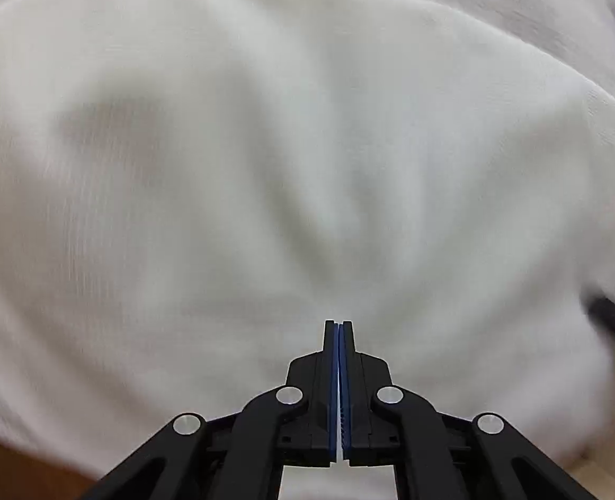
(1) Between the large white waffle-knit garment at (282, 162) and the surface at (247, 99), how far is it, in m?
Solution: 0.044 meters
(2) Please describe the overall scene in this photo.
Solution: A large expanse of pale, softly wrinkled material fills most of the view, with a brown surface showing at the lower corners. A black gripper with two closed fingers extends upward from the bottom edge, and a blurred dark object appears at the right edge.
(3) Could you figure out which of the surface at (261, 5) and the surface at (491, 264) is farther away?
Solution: the surface at (491, 264)
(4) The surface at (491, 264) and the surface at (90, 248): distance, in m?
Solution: 0.279 meters
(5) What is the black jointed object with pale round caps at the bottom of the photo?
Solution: A robotic gripper
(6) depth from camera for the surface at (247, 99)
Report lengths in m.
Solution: 0.175 meters
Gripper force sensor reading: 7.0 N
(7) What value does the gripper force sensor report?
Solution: The gripper force sensor reports 7.0 N.
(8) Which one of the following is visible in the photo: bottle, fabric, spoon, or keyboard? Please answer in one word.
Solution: Fabric
